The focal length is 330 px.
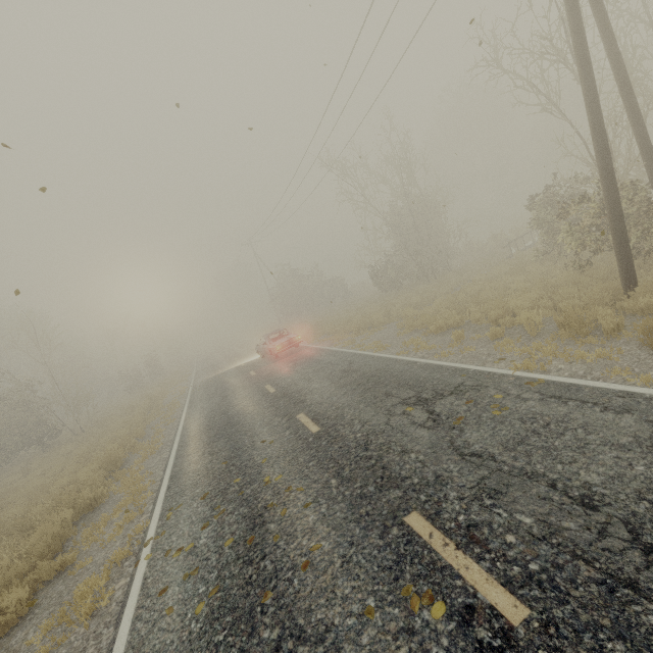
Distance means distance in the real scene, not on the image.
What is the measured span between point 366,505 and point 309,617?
1.42 m

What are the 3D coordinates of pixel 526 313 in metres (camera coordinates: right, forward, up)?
(4.90, 7.98, 0.31)

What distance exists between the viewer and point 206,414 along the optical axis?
12922 mm

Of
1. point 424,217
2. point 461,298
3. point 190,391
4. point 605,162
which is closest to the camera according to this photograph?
point 605,162

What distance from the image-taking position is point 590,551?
2.75 m

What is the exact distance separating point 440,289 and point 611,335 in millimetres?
13714

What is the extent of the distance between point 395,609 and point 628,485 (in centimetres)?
254

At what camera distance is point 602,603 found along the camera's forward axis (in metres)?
2.38

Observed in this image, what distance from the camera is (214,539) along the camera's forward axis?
5070 mm

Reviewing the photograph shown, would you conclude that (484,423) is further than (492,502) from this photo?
Yes

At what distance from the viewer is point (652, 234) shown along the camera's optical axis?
8.59 m

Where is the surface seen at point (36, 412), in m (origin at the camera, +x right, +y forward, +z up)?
(-18.20, 20.47, -5.41)

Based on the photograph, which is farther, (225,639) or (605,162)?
(605,162)

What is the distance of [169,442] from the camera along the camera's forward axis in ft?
39.3

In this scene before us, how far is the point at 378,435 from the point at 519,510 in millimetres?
2799

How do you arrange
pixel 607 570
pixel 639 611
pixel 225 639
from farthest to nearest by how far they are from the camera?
pixel 225 639
pixel 607 570
pixel 639 611

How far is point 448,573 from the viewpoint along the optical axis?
9.96 ft

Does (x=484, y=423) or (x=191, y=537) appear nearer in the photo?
(x=484, y=423)

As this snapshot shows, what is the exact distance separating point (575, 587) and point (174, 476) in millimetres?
8325

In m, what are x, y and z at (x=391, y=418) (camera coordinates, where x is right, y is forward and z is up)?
(1.26, 6.36, -1.80)
